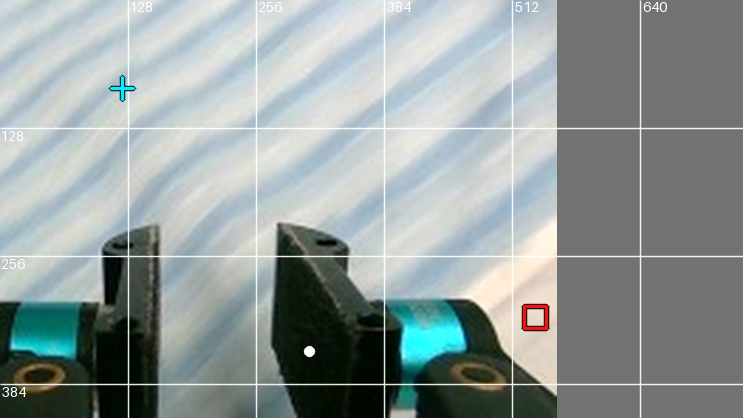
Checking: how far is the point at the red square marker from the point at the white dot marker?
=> 6.1 centimeters.
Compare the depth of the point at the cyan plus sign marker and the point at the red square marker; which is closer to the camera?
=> The point at the red square marker.
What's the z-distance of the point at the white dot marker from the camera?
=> 8.5 centimeters.
